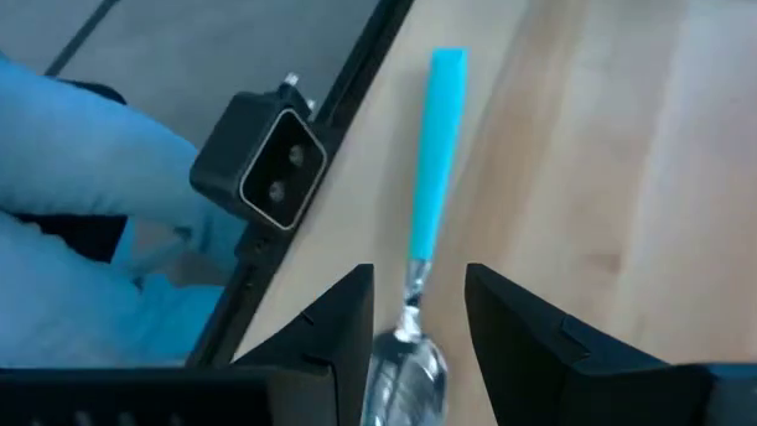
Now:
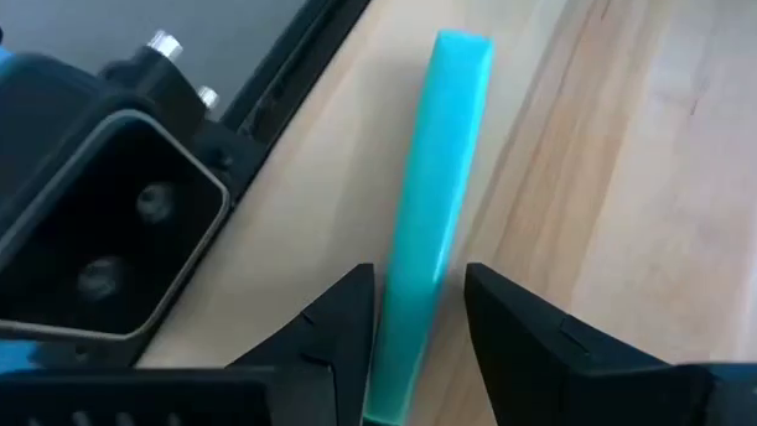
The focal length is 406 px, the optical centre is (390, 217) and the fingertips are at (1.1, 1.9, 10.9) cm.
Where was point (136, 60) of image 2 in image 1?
[277, 89]
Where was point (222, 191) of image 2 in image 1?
[323, 153]
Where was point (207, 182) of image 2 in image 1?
[316, 148]
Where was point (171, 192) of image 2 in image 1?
[302, 150]
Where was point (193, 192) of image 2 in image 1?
[311, 152]
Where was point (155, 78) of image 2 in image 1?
[289, 95]
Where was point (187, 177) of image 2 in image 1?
[308, 144]
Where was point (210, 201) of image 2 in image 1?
[317, 158]
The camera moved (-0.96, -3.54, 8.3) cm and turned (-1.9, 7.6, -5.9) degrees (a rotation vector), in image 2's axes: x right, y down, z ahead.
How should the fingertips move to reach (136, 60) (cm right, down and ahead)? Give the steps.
Match in image 1: (277, 89)
Lens distortion: small
Corrected for the turn = (277, 89) rotated by (1.9, -7.6, 5.9) degrees = (230, 53)
Shift in x = 230 - 136 = 94 px
Pixels from centre = 230 - 390 = -160 px
Depth = (focal length * move right - pixels from centre * move ahead) / shift = (406 * (-0.96) - (-160) * 8.3) / 94 = (-389.76 - (-1328)) / 94 = 938.24 / 94 = 10.0 cm
Right of the camera = (x - centre x) * depth / focal length = (136 - 390) * 10.0 / 406 = -6.3 cm
Down from the camera = (y - centre y) * depth / focal length = (60 - 217) * 10.0 / 406 = -3.9 cm
Offset = (right, down, depth) - fingertips = (-6.3, -3.9, 10.0) - (1.1, 1.9, 10.9) = (-7.4, -5.8, -0.9) cm
Between the fingers? no
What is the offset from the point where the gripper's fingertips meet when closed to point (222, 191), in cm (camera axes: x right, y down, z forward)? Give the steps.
Match in image 1: (323, 153)
Lens distortion: small
Corrected for the turn = (323, 153) rotated by (1.9, -7.6, 5.9) degrees = (274, 127)
Shift in y = 127 - 191 = -64 px
Pixels from centre = 127 - 217 = -90 px
Depth = (focal length * move down - pixels from centre * move ahead) / shift = (406 * (-3.54) - (-90) * 8.3) / (-64) = (-1437.24 - (-747)) / (-64) = -690.24 / (-64) = 10.8 cm
Right of the camera = (x - centre x) * depth / focal length = (222 - 390) * 10.8 / 406 = -4.5 cm
Down from the camera = (y - centre y) * depth / focal length = (191 - 217) * 10.8 / 406 = -0.7 cm
Offset = (right, down, depth) - fingertips = (-4.5, -0.7, 10.8) - (1.1, 1.9, 10.9) = (-5.6, -2.6, -0.1) cm
Between the fingers? no
